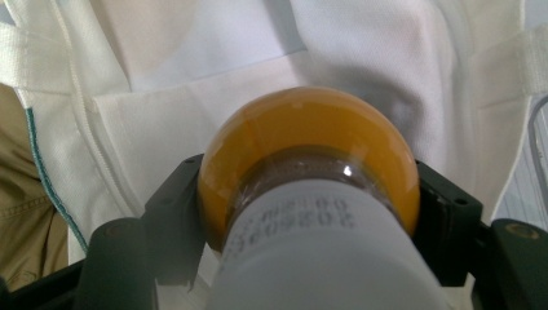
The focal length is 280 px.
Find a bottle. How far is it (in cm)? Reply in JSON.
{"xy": [299, 221], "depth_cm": 5.5}
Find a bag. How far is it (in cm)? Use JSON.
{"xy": [132, 74], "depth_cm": 19.0}
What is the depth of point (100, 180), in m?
0.143
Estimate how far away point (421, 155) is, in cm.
12.2
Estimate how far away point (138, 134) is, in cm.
17.2
